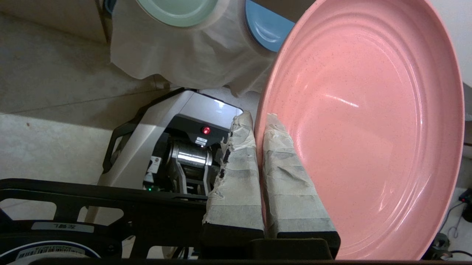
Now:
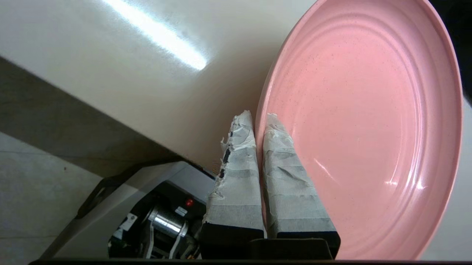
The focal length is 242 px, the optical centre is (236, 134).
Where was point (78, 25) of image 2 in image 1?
out of view
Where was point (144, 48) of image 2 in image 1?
out of view
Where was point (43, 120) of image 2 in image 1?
out of view
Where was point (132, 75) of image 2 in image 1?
out of view
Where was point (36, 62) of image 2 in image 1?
out of view
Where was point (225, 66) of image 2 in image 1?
out of view
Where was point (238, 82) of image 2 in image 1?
out of view
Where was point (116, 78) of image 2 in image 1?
out of view
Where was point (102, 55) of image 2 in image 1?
out of view
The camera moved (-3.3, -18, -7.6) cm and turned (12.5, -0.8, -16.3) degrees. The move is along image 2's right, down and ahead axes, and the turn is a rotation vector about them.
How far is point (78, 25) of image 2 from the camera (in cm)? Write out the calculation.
Same point in image 1: out of view, so can't triangulate
Estimated depth ≈ 16.7 cm
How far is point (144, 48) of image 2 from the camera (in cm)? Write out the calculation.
Same point in image 1: out of view, so can't triangulate
Estimated depth ≈ 18.5 cm
